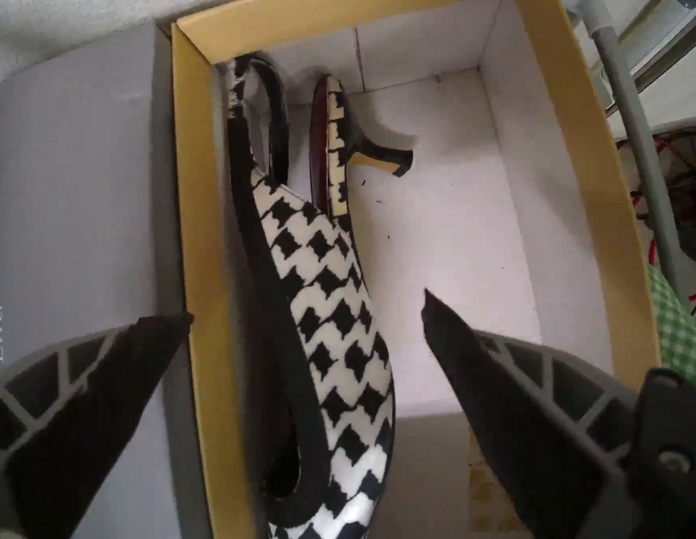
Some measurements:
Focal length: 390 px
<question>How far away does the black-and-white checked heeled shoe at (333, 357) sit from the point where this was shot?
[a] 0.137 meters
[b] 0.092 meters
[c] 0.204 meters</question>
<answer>a</answer>
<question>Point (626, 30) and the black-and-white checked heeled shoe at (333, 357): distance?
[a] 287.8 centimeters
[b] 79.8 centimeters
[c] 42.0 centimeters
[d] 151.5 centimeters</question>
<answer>c</answer>
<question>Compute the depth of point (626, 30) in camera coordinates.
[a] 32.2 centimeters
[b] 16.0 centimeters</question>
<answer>a</answer>
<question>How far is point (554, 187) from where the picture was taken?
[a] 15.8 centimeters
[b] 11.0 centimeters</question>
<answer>a</answer>
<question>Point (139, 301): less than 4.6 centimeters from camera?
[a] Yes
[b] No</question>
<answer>b</answer>
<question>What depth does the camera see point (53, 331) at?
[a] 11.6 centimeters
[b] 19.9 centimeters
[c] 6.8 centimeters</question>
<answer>a</answer>
